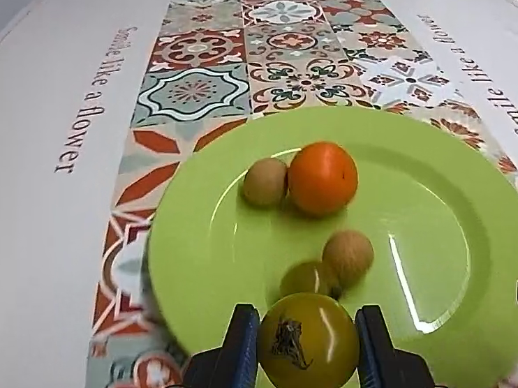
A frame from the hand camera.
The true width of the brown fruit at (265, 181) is 1.0 inches.
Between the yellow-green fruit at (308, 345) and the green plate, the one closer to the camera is the yellow-green fruit.
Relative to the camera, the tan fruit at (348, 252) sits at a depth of 8.2 inches.
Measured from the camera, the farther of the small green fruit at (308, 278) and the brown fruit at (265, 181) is the brown fruit.
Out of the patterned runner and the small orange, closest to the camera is the small orange.
